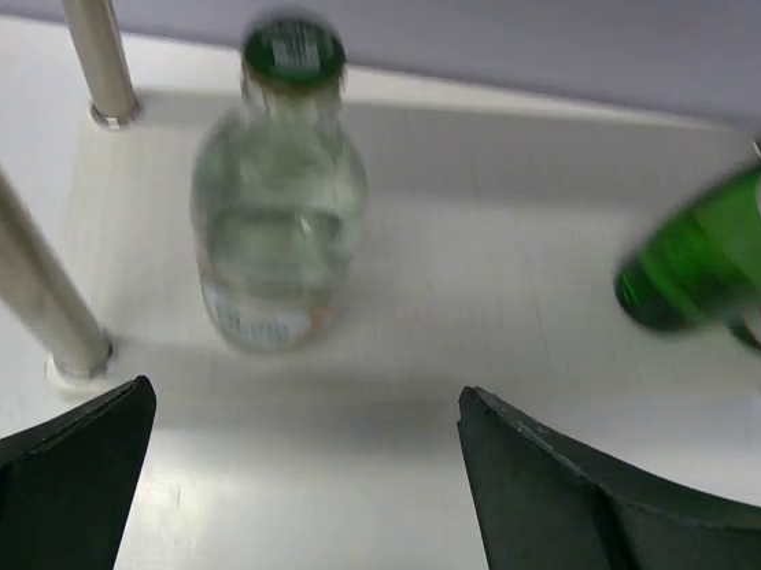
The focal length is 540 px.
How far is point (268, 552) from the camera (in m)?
0.30
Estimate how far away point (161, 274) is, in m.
0.29
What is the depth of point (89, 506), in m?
0.11
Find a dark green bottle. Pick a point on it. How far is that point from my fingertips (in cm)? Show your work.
Where the fingertips would meet: pixel (304, 396), depth ~ 14.9 cm
Dark green bottle: pixel (698, 274), depth ~ 26.9 cm
Ahead = object depth - fingertip depth = 26.9 - 14.9 = 12.0 cm
Right of the fingertips ~ 19.5 cm
Down from the fingertips ~ -4.7 cm
Distance = sqrt(ahead**2 + right**2 + down**2) = sqrt(12.0**2 + 19.5**2 + (-4.7)**2) = 23.4 cm
